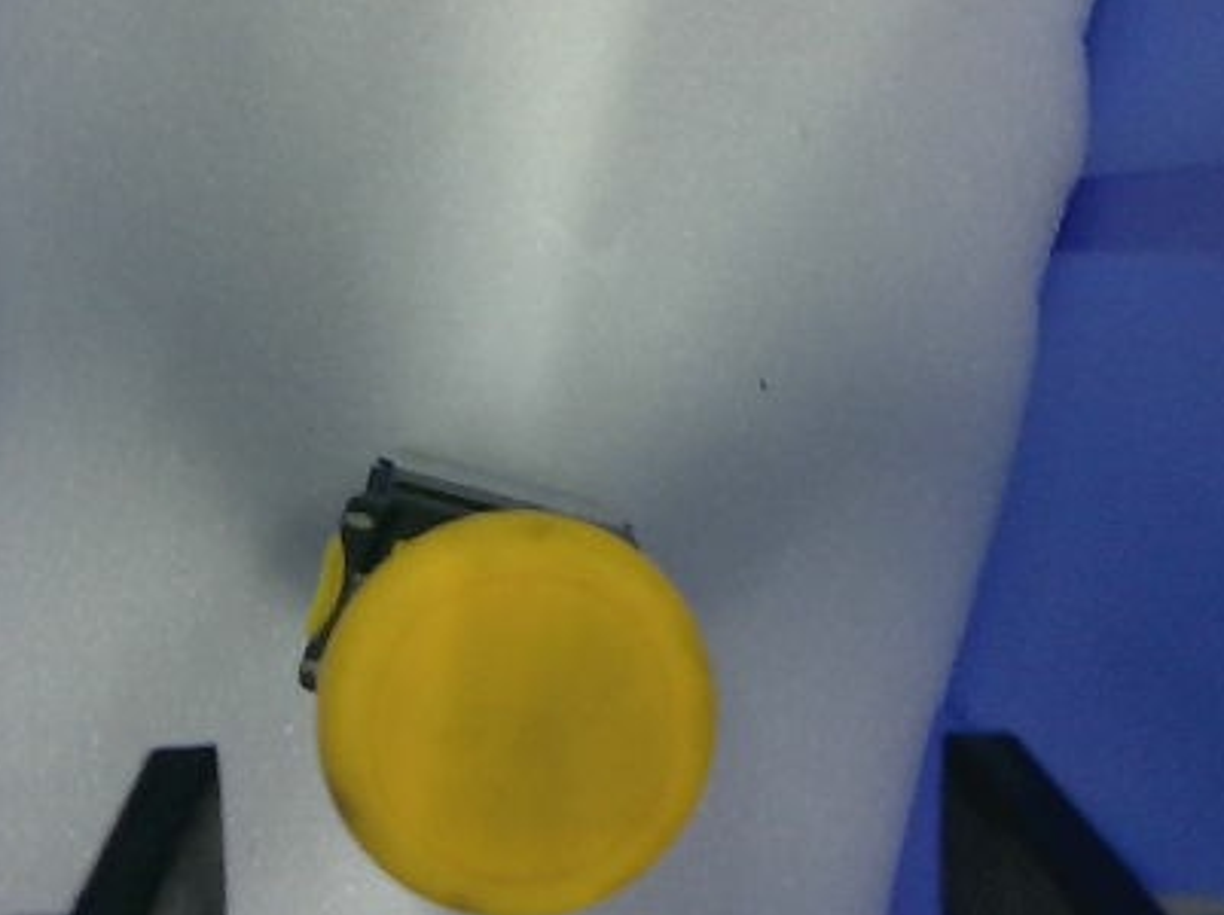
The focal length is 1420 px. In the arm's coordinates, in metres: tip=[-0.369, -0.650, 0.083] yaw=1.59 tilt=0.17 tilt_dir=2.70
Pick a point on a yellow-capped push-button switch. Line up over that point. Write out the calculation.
Yellow-capped push-button switch: pixel (514, 703)
Where the gripper would land: (574, 791)
Gap right in the picture ≈ -0.009 m
Gap up in the picture ≈ 0.016 m
Picture right, in the arm's axes = (cos(yaw), sin(yaw)) = (cos(1.59), sin(1.59)) = (-0.019, 1.000)
Picture up, in the arm's axes = (-sin(yaw), cos(yaw)) = (-1.000, -0.019)
Move = gap right × picture right + gap up × picture up = -0.009 × (-0.019, 1.000) + 0.016 × (-1.000, -0.019) = (-0.016, -0.009) m
New position = tip + move = (-0.369, -0.650) + (-0.016, -0.009) = (-0.385, -0.659) m
Distance to move = √((-0.016)² + (-0.009)²) = 0.018 m
Lined up before the move (within 0.02 m)? 0.018 < 0.02, so yes
